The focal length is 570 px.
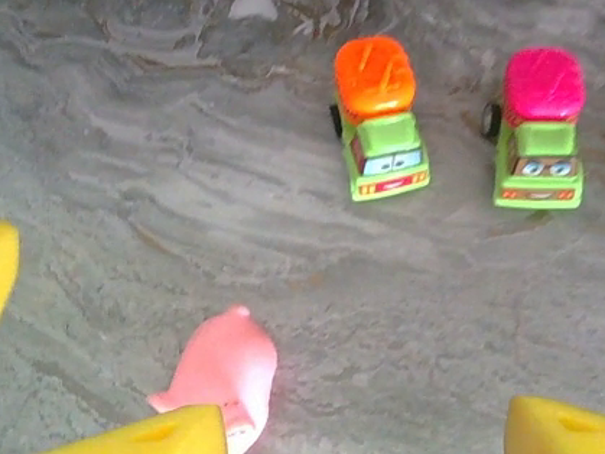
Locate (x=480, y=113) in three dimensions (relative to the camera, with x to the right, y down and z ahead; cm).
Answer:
(7.0, -4.5, 21.5)

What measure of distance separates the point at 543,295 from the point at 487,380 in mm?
36

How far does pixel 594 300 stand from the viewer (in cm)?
18.5

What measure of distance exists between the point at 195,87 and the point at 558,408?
0.651 feet

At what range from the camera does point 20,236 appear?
231mm

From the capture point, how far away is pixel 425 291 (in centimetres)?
19.6

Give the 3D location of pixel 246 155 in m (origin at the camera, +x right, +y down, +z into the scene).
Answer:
(-0.022, -0.028, 0.226)

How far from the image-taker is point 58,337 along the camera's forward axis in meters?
0.215

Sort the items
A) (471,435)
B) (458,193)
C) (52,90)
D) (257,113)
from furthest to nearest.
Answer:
(52,90) > (257,113) > (458,193) > (471,435)

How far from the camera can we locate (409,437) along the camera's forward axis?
182 millimetres

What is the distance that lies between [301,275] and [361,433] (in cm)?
5.8

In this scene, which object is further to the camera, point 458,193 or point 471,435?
point 458,193

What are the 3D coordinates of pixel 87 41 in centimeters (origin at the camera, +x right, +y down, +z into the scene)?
(-9.5, -8.3, 25.8)

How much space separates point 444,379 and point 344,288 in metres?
0.046

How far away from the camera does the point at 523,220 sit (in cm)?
19.8

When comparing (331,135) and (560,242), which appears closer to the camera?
(560,242)

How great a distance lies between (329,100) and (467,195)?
0.222ft

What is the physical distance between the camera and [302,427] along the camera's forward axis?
0.189 metres

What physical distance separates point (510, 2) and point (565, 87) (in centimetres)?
7.3

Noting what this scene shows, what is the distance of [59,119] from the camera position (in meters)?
0.247

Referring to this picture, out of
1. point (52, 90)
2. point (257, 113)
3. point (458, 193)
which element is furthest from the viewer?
point (52, 90)

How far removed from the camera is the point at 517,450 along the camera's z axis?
86 mm

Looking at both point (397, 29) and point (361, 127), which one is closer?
point (361, 127)
